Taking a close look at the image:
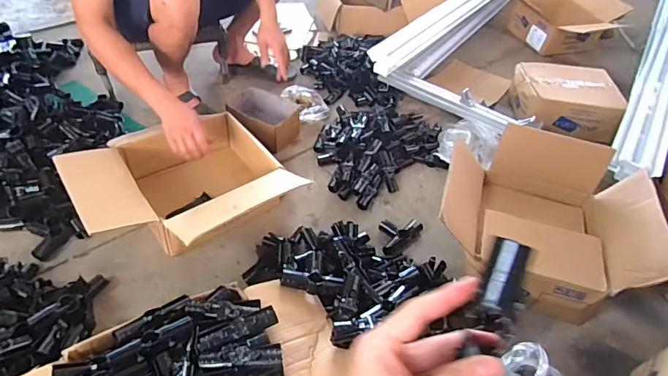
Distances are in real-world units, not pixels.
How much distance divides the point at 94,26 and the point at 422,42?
110.7 cm

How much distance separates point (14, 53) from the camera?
1.431 meters

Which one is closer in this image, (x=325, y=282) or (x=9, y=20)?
(x=325, y=282)

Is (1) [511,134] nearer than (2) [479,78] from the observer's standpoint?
Yes

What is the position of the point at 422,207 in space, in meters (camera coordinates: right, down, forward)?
(0.255, 0.056, 1.235)

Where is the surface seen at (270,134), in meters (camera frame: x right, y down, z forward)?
(-0.190, -0.157, 1.276)

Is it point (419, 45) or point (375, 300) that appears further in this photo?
point (419, 45)

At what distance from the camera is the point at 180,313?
758 millimetres

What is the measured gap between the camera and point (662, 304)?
100.3 centimetres

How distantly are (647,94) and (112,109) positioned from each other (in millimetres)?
1821

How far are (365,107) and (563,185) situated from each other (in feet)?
2.352

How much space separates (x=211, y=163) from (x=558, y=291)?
36.57 inches

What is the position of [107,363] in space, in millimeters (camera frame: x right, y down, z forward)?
(-354, 275, 672)

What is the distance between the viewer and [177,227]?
2.908ft

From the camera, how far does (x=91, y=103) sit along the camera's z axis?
1.354 metres

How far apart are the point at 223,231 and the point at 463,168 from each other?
0.622 m

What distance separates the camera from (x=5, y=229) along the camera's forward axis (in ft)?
3.318

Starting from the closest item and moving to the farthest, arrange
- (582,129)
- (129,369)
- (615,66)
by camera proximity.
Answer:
1. (129,369)
2. (582,129)
3. (615,66)

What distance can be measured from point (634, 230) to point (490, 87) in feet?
3.362

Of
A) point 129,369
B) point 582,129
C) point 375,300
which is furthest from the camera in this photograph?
point 582,129

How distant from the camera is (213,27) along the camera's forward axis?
1.456 m

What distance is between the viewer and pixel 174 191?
112.9 cm

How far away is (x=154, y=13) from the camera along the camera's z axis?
3.550ft
